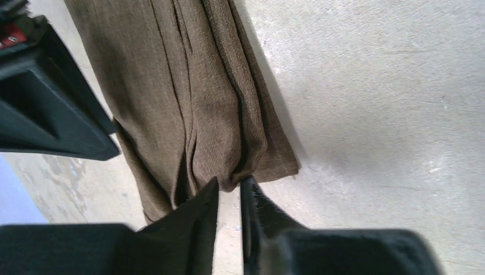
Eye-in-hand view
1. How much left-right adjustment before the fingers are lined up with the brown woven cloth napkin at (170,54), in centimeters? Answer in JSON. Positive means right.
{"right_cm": -4.5}
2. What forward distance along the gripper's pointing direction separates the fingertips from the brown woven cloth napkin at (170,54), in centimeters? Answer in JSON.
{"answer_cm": 7.8}
